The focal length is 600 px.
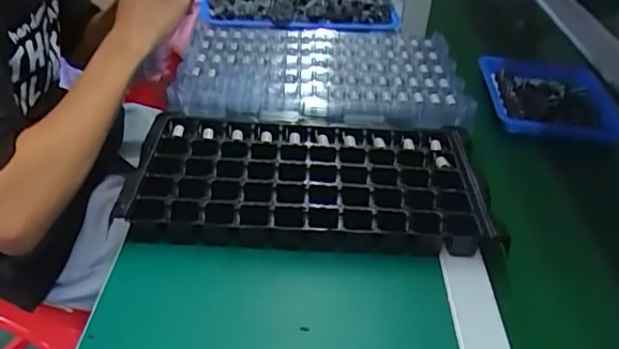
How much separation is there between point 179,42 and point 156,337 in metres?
0.980

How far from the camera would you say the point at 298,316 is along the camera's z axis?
0.494m

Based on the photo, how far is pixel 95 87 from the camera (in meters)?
0.702

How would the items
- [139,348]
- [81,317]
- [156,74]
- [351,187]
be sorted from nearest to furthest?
1. [139,348]
2. [351,187]
3. [81,317]
4. [156,74]

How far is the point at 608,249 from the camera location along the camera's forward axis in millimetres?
1564

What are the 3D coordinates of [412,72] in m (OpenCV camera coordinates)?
(0.133, -0.132, 0.781)

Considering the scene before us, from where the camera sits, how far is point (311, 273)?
0.537 m

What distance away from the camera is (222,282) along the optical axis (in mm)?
526

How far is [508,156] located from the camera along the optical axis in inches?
29.50

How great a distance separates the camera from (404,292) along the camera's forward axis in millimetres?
522

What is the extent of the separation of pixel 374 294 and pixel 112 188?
1.376 feet

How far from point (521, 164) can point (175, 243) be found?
0.448 m

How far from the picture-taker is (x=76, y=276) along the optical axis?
2.536ft

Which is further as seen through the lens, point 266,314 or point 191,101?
point 191,101

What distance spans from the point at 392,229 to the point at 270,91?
0.266 m

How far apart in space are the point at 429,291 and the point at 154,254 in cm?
25.0

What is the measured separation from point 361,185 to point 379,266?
0.096m

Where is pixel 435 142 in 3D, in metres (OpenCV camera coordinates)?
(0.140, -0.035, 0.671)

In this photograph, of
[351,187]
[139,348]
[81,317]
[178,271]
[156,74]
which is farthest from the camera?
[156,74]

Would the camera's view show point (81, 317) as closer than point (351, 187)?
No

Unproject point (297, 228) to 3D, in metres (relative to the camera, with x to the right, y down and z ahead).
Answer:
(-0.011, 0.049, 0.548)

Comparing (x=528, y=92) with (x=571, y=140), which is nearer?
(x=571, y=140)

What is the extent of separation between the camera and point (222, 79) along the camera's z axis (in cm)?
75.8
